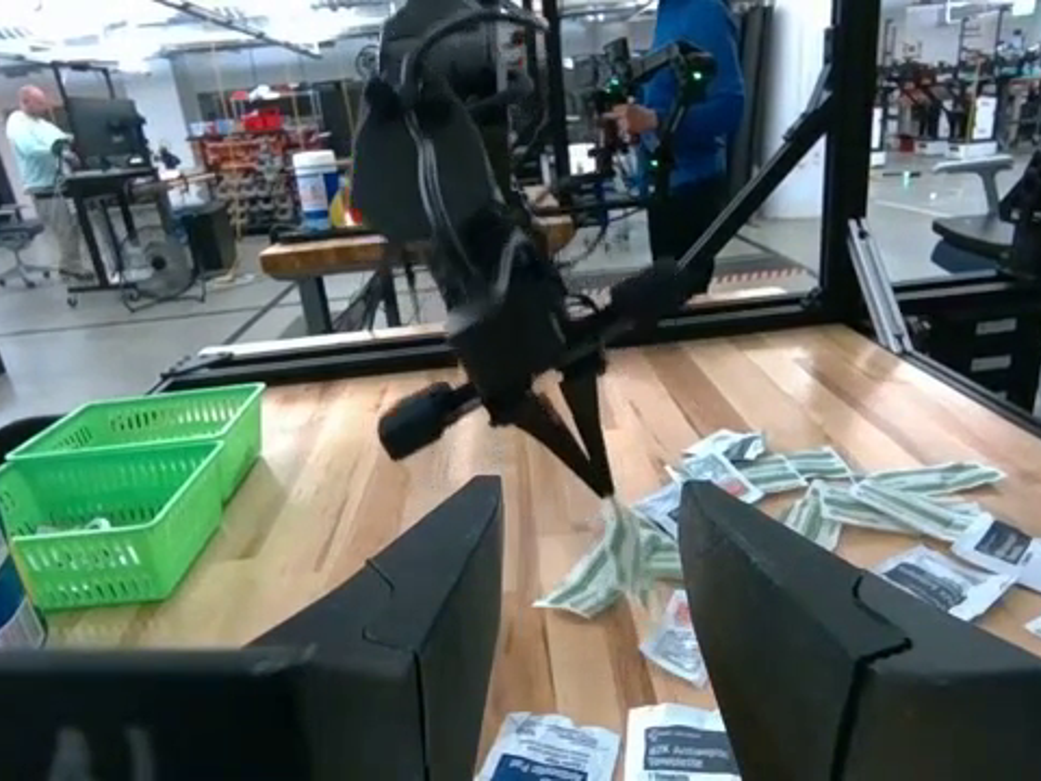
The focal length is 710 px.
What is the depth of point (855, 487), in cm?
45.1
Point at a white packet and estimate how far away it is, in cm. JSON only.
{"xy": [543, 749], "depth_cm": 29.2}
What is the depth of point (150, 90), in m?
4.461
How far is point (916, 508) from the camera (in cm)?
42.1
